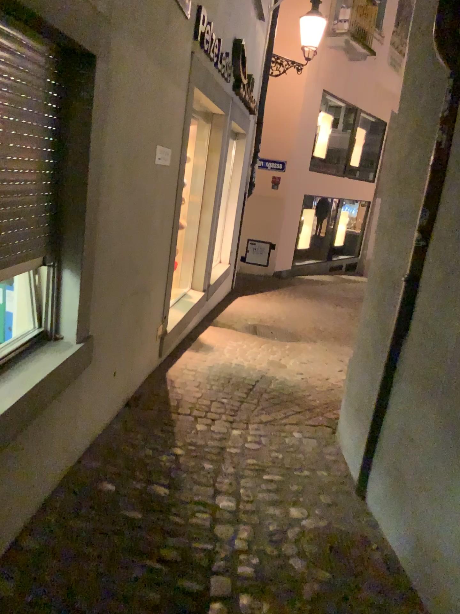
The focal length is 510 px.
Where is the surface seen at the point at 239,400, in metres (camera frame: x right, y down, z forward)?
(0.08, 0.73, 3.70)

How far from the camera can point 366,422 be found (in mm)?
2672

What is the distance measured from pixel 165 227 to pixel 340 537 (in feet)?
7.28

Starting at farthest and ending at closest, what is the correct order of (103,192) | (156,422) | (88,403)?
(156,422) > (88,403) > (103,192)

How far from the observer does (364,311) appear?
2.81 meters

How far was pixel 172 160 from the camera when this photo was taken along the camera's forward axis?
3426mm

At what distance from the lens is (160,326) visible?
386 cm

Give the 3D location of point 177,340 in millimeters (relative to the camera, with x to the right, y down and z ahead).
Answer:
(-483, 375, 4730)

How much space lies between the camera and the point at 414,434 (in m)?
2.09

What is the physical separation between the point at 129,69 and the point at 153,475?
75.5 inches

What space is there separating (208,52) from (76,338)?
2853 millimetres

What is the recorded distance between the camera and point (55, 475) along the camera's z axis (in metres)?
2.19

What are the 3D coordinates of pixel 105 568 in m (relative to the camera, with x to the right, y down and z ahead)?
(-0.45, 0.96, 1.83)

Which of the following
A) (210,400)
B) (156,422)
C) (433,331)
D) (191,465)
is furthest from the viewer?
(210,400)

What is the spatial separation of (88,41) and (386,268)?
176cm

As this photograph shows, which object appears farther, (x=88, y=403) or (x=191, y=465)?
(x=191, y=465)

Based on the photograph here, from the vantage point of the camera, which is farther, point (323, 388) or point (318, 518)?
point (323, 388)

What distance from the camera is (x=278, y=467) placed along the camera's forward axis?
9.12ft

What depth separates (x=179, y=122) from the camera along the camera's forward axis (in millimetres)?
3410

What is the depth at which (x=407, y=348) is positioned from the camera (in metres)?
2.31

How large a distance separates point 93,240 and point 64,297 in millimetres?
274

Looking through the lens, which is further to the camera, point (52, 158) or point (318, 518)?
point (318, 518)

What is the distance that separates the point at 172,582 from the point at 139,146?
201 centimetres
